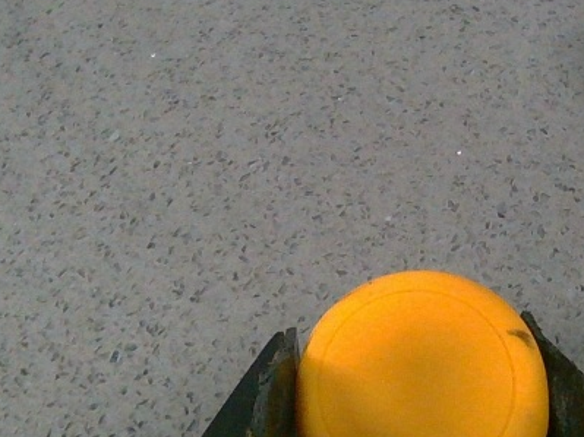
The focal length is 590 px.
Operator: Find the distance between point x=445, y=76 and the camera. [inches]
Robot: 8.7 in.
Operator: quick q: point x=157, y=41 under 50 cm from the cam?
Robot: Yes.
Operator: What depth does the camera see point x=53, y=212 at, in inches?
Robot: Maybe 8.3 in.
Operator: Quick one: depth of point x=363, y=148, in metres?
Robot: Its depth is about 0.208 m.
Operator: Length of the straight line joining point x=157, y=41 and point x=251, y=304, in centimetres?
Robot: I get 13.8 cm.
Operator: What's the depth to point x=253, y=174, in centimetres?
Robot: Approximately 20.8 cm.
